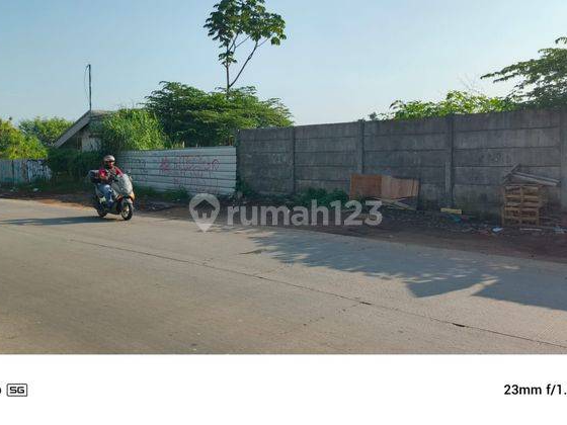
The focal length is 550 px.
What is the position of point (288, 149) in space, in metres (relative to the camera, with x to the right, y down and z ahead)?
(0.13, -1.80, 15.78)

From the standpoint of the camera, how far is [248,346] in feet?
14.8

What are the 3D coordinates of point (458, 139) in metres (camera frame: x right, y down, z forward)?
(3.83, -1.61, 12.15)

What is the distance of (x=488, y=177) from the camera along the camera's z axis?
1166 cm

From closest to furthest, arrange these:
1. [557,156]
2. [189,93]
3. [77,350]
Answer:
[77,350] → [557,156] → [189,93]

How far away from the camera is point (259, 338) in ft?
15.4

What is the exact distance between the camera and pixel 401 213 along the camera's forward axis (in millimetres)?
12873

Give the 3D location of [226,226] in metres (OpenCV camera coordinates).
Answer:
(-1.26, 0.30, 12.24)

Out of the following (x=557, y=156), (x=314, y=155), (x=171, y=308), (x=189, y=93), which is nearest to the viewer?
(x=171, y=308)

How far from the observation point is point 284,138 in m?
15.9

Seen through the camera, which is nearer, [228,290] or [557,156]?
[228,290]

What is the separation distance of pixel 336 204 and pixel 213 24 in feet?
59.7

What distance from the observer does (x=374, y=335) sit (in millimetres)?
4763

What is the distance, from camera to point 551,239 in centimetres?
975

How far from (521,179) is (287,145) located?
6.75 meters

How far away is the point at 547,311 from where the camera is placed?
17.9ft

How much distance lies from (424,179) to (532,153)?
8.14ft

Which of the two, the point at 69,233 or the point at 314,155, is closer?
the point at 69,233

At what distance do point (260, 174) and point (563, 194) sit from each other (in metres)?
8.58

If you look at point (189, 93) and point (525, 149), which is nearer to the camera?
point (525, 149)

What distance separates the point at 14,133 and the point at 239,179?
81.5ft

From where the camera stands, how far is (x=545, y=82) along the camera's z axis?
10802 mm

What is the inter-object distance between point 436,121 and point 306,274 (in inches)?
270
